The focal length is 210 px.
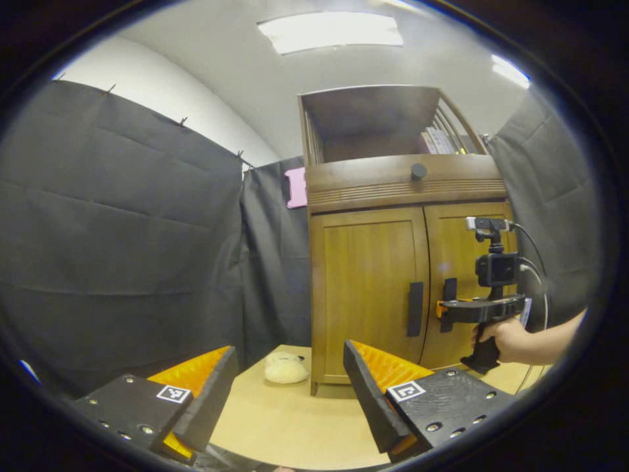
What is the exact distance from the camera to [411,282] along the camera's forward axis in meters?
0.444

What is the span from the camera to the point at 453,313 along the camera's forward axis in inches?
14.80

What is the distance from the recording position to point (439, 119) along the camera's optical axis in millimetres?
680

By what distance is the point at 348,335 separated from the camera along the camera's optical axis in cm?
46.4

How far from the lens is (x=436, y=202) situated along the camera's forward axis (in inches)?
18.09

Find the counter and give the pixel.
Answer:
(290,426)

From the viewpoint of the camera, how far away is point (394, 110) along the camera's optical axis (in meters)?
0.707

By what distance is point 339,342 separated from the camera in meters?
0.466

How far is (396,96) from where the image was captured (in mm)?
619

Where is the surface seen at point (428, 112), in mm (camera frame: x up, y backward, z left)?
(601, -661, -528)
